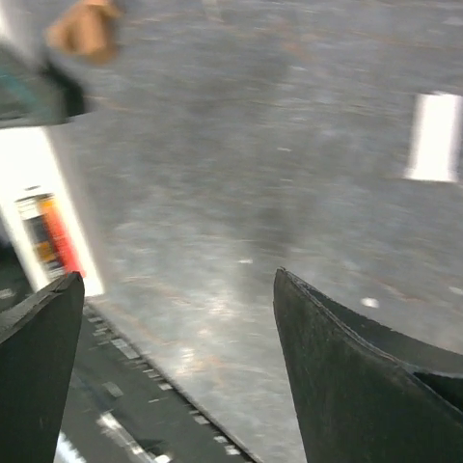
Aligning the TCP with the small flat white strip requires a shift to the right.
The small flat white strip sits 29.3 centimetres from the camera.
